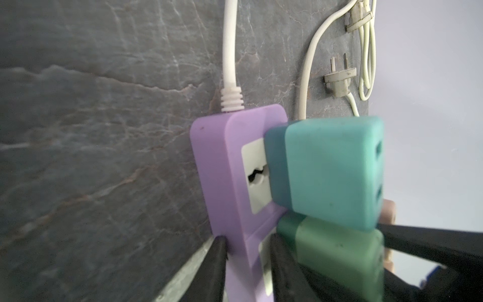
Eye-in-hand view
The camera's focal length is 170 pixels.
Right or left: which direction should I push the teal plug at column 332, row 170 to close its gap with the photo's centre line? left
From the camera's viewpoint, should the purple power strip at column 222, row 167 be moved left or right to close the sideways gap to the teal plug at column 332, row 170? right
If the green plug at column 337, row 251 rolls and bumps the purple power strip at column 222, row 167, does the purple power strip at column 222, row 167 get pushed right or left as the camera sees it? left
